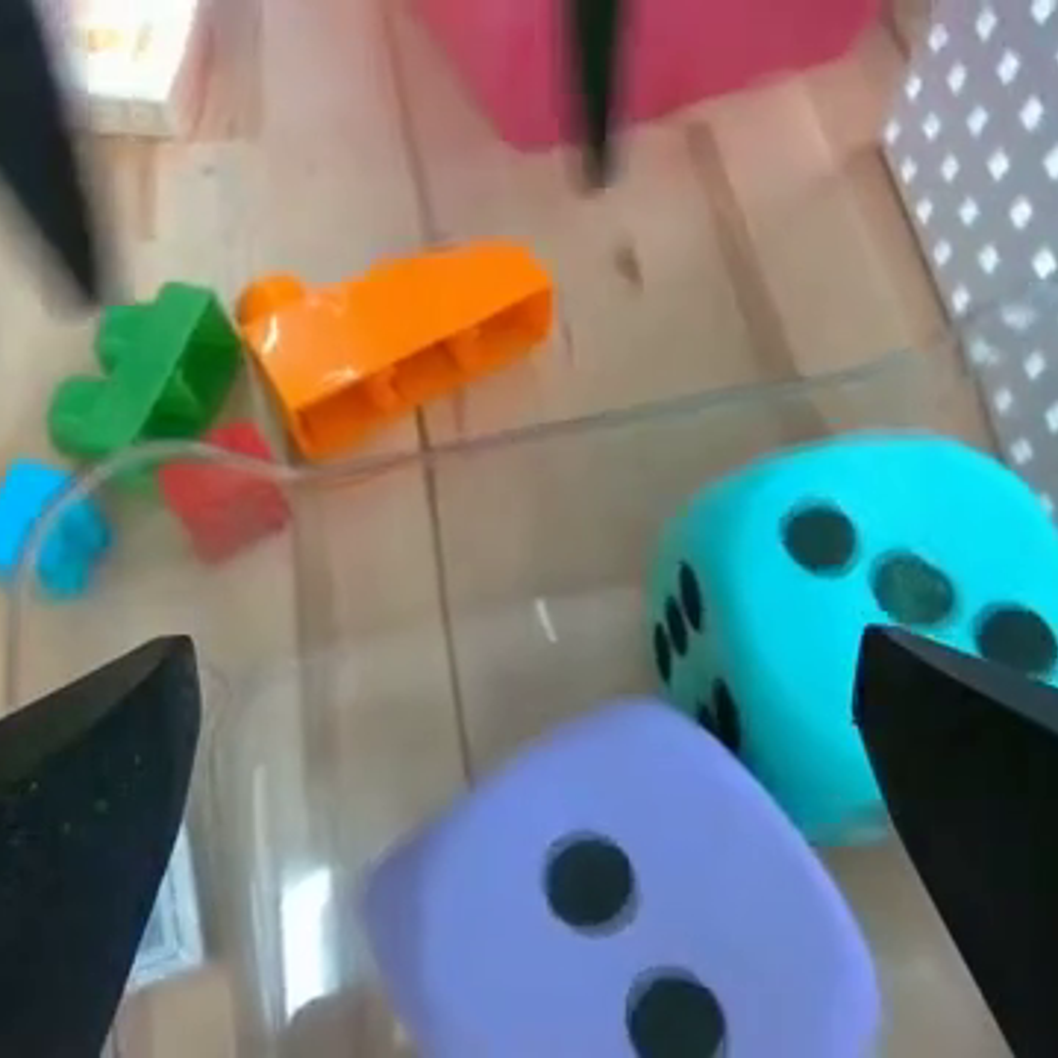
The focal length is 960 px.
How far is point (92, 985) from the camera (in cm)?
8.2
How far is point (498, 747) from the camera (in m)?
0.272
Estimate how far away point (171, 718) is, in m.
0.097
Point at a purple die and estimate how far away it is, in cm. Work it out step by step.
Position in the image: (603, 912)
Edges: (371, 878), (827, 878)
Apparent span = 827 − 371 = 456 px
Actual span ≈ 8.7 cm
Depth = focal length × actual span / apparent span = 960 × 8.7 / 456 = 18.3 cm
